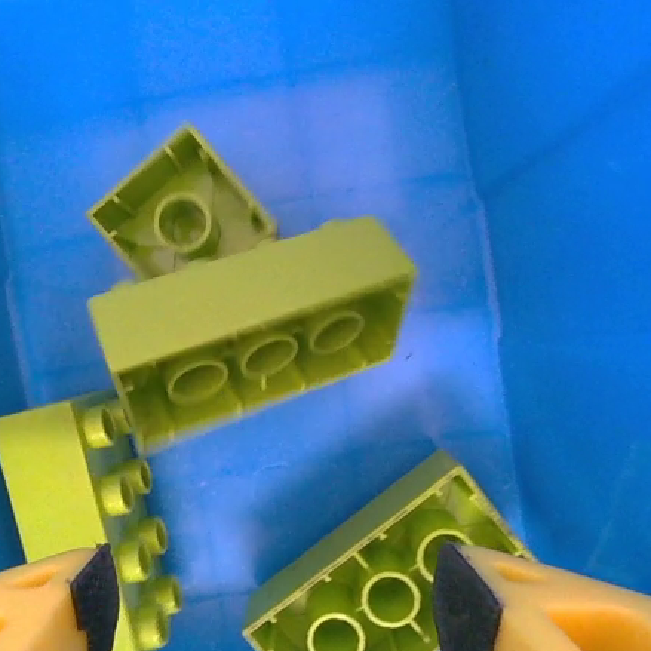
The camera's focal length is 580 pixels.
1. The blue bin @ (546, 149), left or right of the fingertips, and how much?
Right by 52 millimetres.
2. Find the left/right offset of the lime green studded plastic brick @ (341, 626) relative to the tips of the gripper.
Right by 17 millimetres.
3. After going 80 millimetres forward, am I still short of the blue bin? Write 1 for yes and 0 for no.
0
4. Can you tell how far the lime green studded plastic brick @ (341, 626) is from the camera?
138 millimetres.
